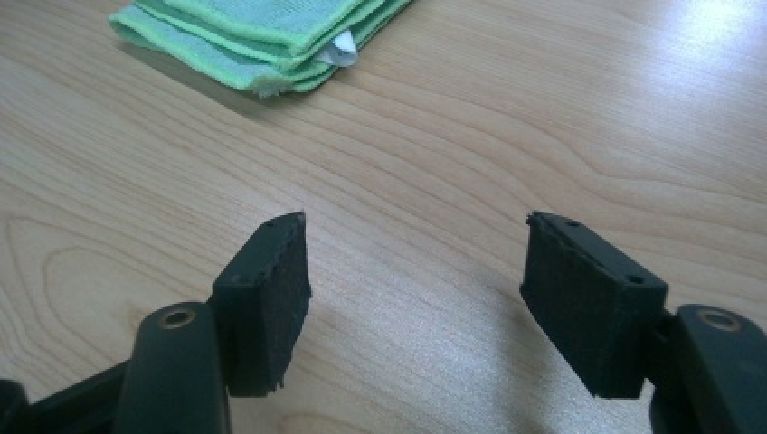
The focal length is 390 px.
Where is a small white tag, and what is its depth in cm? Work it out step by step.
Pixel: (339, 55)
Edges: (330, 42), (351, 64)
Span in pixels = √((351 − 330)² + (64 − 42)²) = 30 px
Physical span ≈ 1.3 cm
Distance from the camera = focal length × physical span / span in pixels = 390 × 1.3 / 30 = 16.9 cm
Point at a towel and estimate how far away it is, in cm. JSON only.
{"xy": [257, 42], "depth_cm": 17.0}
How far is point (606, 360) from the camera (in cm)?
6.6
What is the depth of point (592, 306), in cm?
6.9
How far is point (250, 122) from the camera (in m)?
0.16
